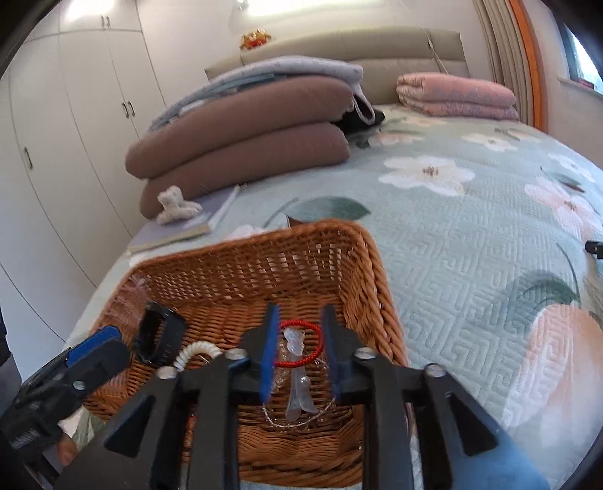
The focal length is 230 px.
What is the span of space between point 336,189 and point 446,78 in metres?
0.99

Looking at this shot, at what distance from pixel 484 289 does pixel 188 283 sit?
30.9 cm

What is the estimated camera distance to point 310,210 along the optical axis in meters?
0.36

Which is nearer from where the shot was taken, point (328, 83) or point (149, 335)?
point (149, 335)

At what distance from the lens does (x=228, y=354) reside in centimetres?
7.6

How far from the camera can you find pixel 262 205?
16.66 inches

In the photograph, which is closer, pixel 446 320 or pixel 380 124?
pixel 446 320

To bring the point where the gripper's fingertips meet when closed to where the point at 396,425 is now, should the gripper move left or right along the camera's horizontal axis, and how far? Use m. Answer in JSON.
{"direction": "right", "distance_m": 0.025}

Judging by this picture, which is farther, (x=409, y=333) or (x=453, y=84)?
(x=453, y=84)

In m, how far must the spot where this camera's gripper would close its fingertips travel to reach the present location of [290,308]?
0.08

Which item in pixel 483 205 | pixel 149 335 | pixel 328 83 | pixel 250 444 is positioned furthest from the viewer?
pixel 328 83

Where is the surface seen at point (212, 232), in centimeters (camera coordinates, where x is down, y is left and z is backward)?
(-3.3, 15.9, -39.5)

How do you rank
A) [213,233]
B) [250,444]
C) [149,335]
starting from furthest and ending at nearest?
[213,233], [149,335], [250,444]

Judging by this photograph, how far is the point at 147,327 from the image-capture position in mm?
190

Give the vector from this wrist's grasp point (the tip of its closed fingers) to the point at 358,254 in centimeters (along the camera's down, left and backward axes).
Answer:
(-3.3, -4.2, -3.9)

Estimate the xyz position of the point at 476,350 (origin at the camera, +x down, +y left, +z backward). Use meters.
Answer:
(0.078, -0.138, -0.130)

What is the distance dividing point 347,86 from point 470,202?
376 mm

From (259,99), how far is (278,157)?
5.92 inches

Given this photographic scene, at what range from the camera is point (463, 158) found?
39.9 cm

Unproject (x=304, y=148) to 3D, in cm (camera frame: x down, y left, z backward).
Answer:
(-23.0, -0.9, -48.6)

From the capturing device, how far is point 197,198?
21.42 inches

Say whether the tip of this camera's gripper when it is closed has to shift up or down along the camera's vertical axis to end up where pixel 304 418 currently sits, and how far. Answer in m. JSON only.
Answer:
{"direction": "down", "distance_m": 0.072}

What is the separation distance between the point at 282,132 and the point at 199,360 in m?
0.49

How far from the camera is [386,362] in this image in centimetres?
7.3

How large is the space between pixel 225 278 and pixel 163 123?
60.1 cm

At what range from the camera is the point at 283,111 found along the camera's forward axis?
452 mm

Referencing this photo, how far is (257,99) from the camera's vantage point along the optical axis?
442 mm
